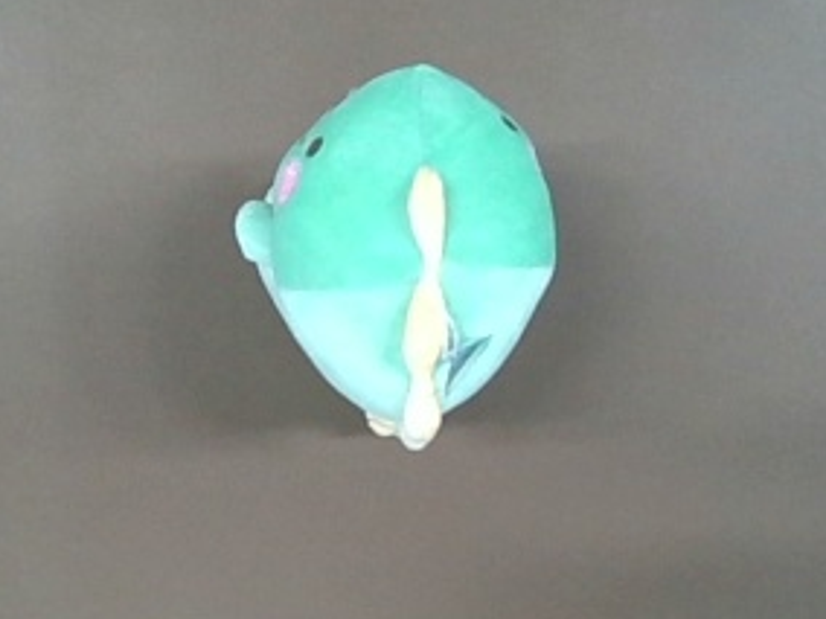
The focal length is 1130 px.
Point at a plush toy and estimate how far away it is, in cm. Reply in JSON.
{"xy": [397, 242], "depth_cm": 37.2}
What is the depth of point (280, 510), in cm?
56.6
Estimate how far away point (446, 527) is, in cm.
56.6
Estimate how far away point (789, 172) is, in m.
0.541
